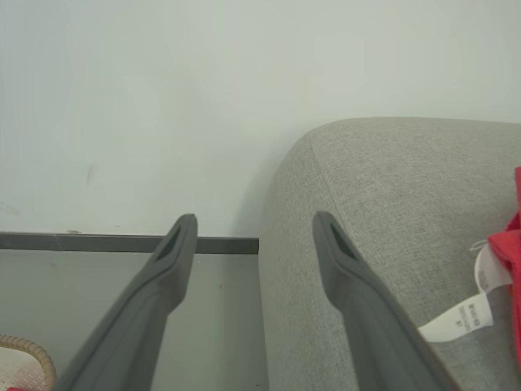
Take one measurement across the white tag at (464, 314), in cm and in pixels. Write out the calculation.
Real size: about 4.6 cm
Edges: (443, 341), (503, 266)
Size in the image = sqrt((503 - 443)^2 + (341 - 266)^2) = 96 px
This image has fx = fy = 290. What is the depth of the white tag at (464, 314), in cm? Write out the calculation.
Distance from the camera = focal length * real size / size in the image = 290 * 4.6 / 96 = 13.9 cm
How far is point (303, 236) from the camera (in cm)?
25.5
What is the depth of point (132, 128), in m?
0.407
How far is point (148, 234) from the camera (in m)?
0.567
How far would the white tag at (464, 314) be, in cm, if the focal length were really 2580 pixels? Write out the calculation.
Distance from the camera = focal length * real size / size in the image = 2580 * 4.6 / 96 = 123.6 cm
